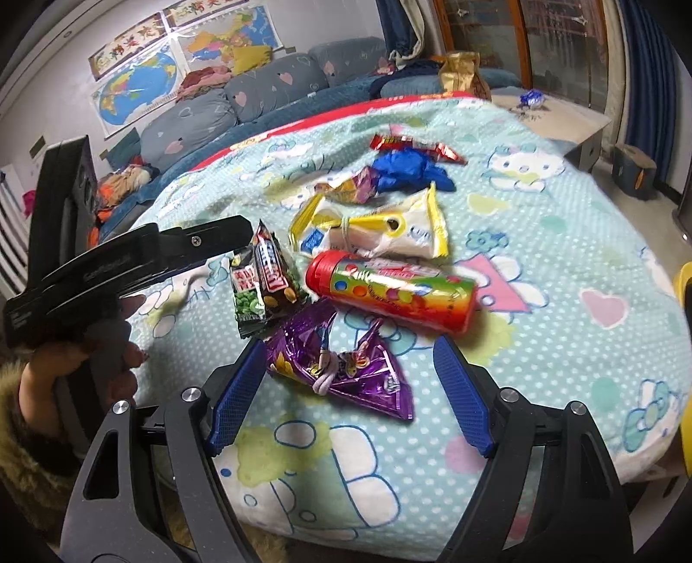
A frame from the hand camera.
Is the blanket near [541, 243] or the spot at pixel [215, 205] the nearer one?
When the blanket near [541, 243] and the spot at pixel [215, 205] are compared by distance to the camera, the closer is the blanket near [541, 243].
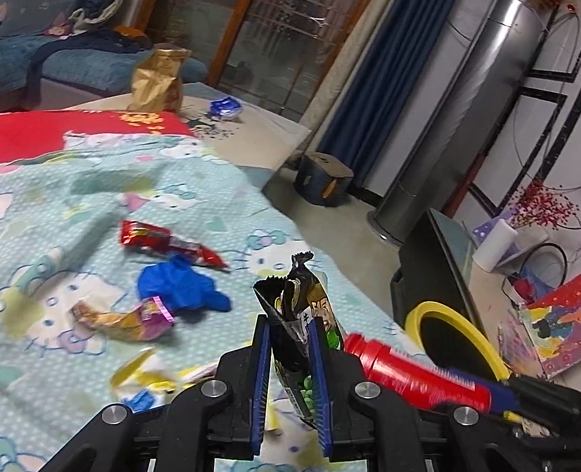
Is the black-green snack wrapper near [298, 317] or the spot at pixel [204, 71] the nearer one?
When the black-green snack wrapper near [298, 317] and the spot at pixel [204, 71] are compared by distance to the camera, the closer is the black-green snack wrapper near [298, 317].
